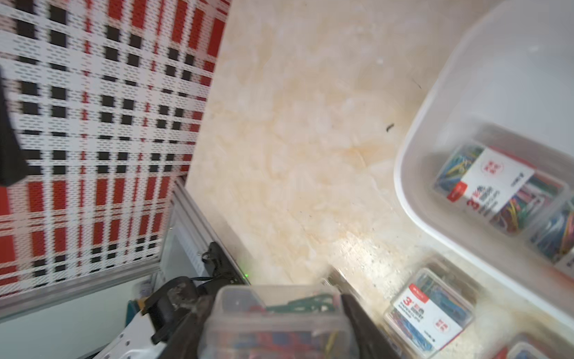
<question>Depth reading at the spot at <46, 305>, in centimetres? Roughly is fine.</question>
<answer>52 cm</answer>
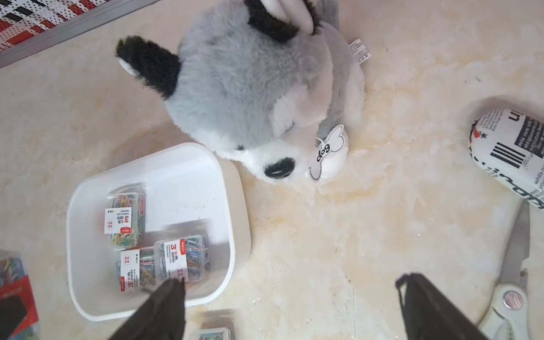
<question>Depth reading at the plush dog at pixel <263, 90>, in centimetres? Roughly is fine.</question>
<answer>16 cm</answer>
